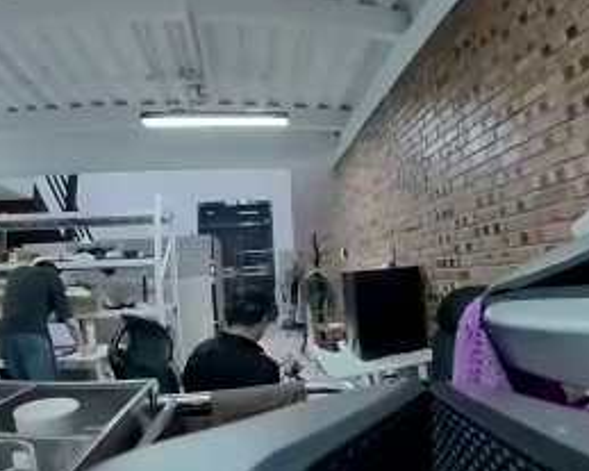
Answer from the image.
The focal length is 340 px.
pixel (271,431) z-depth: 3.3 inches
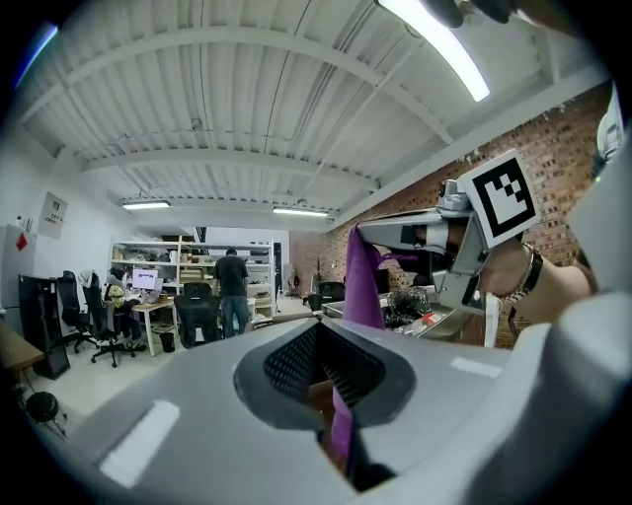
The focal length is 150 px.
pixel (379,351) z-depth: 2.4 inches
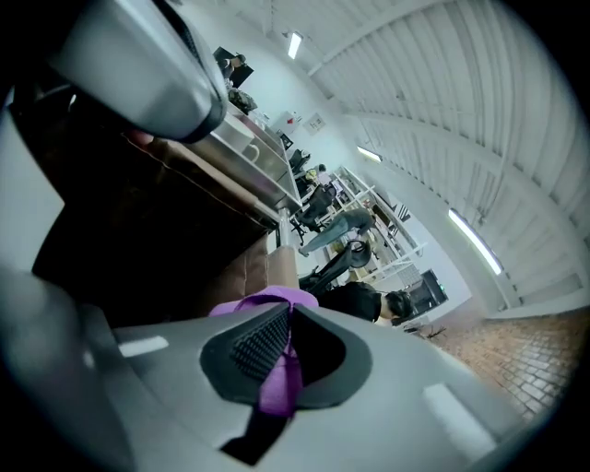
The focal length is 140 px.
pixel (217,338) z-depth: 2.0 inches
